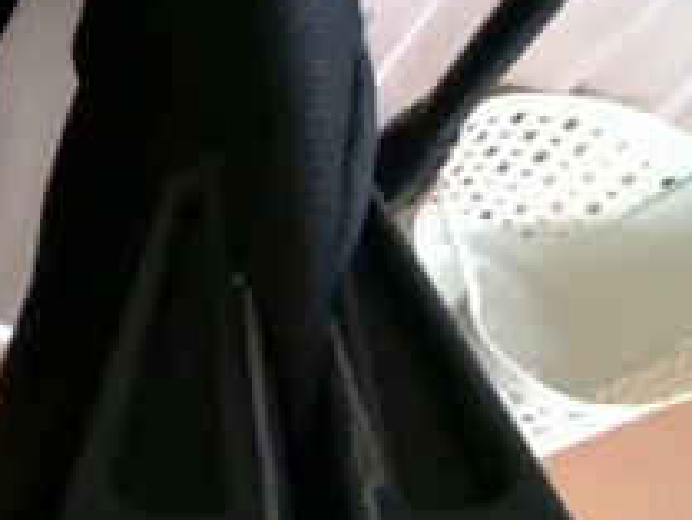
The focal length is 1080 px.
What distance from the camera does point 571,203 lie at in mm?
1411

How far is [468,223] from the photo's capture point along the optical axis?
1423 mm

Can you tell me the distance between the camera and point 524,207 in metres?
1.418

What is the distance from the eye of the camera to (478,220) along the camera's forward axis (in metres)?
1.421

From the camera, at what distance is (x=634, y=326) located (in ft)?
4.824

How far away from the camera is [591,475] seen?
57.23 inches

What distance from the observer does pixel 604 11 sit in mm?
1087

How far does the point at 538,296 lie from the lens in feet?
4.913

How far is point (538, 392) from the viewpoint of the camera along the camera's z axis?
106.0 centimetres
